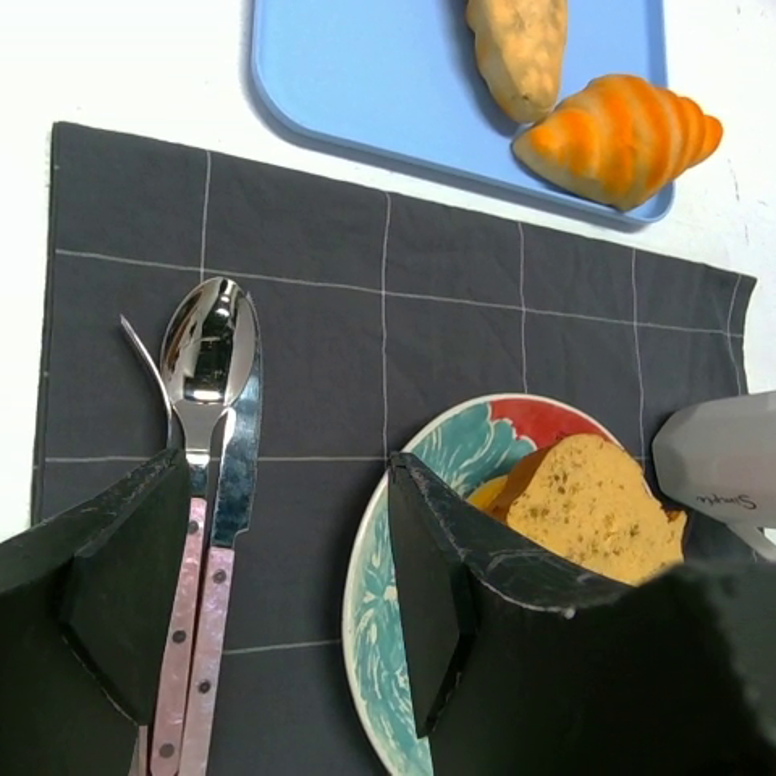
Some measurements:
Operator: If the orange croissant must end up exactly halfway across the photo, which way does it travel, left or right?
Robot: left
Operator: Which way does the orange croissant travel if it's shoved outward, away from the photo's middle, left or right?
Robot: right
